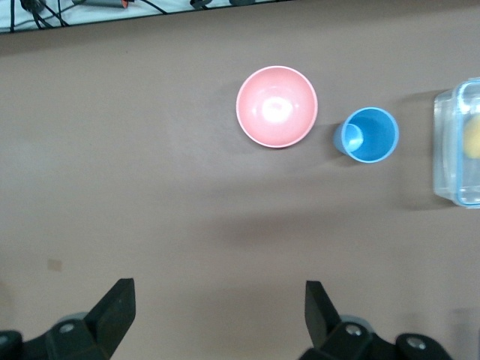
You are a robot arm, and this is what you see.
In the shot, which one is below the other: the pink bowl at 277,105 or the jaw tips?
the jaw tips

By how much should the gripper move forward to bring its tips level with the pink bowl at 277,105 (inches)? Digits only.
15.2

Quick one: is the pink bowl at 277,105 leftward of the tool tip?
no

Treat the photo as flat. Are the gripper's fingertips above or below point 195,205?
below

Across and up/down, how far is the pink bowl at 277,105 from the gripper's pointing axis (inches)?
3.1 to the right; 6.1 up

